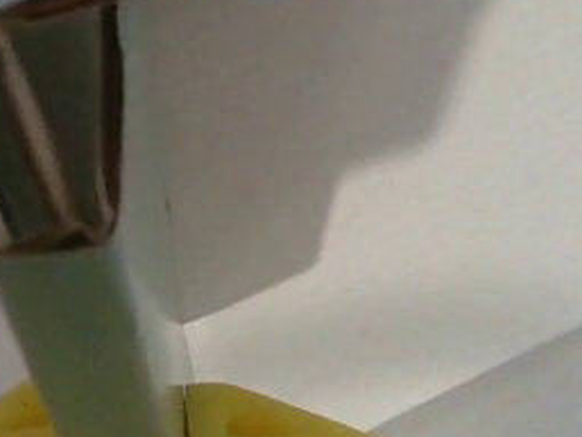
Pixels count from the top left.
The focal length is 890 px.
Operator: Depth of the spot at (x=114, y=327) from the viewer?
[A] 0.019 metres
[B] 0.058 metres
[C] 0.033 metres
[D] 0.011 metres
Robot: [B]
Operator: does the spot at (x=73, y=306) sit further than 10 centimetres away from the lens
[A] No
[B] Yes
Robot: [A]
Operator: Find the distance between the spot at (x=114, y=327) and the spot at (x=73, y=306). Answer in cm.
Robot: 0.4 centimetres
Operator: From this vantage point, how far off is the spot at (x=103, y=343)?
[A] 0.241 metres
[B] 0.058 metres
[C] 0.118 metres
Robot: [B]
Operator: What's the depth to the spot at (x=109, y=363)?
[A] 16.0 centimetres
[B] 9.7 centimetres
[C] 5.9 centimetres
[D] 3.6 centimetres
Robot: [C]
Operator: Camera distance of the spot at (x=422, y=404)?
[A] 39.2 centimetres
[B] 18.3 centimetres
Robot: [B]
